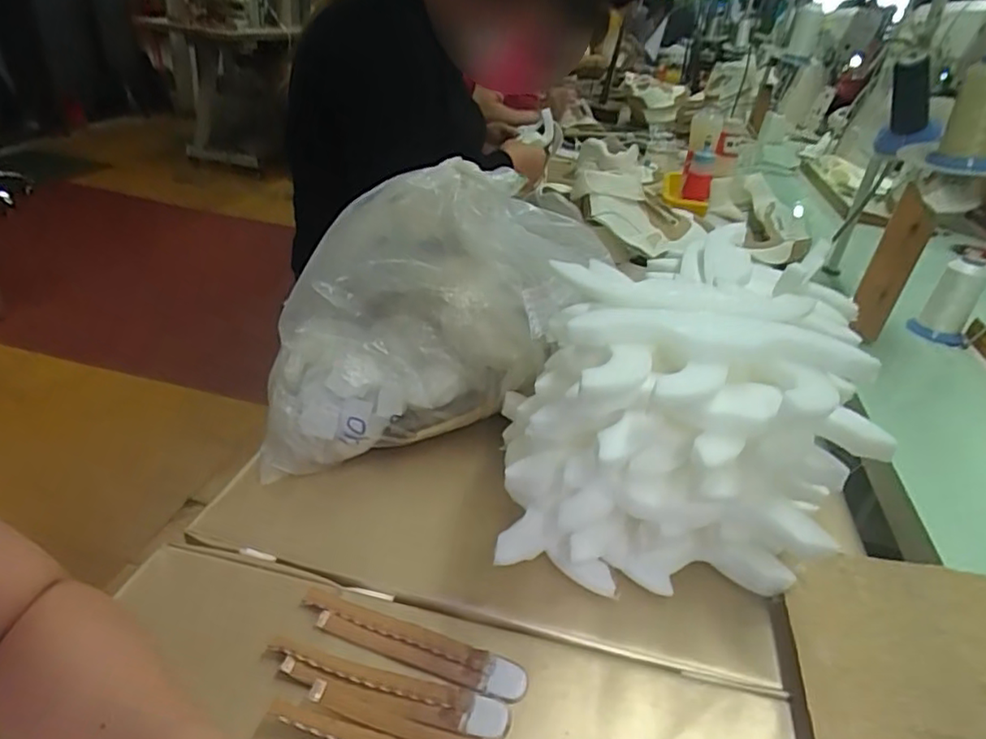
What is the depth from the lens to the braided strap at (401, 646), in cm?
40.3
